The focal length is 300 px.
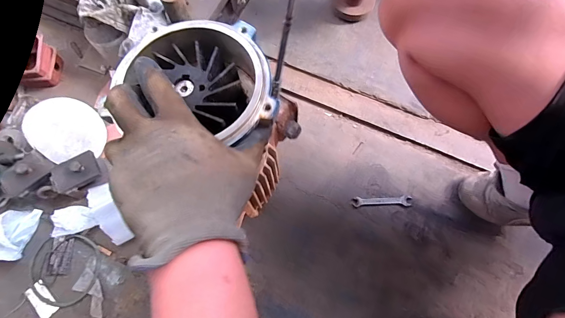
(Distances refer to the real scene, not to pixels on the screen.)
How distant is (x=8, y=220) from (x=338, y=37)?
0.920 m

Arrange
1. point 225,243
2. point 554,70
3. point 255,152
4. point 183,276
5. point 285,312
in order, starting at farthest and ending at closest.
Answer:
point 285,312 > point 554,70 > point 255,152 > point 225,243 > point 183,276

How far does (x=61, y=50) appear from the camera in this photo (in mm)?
876

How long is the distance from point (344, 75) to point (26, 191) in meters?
0.803

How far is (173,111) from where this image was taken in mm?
255

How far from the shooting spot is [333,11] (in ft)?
2.790

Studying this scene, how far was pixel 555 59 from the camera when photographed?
32.7 cm

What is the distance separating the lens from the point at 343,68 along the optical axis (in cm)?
80.8

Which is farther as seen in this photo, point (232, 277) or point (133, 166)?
point (133, 166)

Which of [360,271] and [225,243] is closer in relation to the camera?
[225,243]

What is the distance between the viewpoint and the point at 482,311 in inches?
24.69

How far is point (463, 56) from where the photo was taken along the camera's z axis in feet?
1.203

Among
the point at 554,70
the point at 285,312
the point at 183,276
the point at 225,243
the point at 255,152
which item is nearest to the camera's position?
the point at 183,276

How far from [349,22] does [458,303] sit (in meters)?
0.738

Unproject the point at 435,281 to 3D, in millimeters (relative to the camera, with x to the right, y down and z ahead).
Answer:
(327, 260, 646)

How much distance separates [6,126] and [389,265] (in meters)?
0.982

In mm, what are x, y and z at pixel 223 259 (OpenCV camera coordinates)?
(-43, 73, 221)

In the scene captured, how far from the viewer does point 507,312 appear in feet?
2.049

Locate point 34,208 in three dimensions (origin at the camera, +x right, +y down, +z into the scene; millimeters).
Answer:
(-580, 115, 709)

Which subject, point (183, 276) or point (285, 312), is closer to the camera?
point (183, 276)

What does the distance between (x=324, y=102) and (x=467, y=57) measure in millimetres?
436

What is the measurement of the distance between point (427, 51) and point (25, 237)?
88.2 cm

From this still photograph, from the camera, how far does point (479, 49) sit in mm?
352
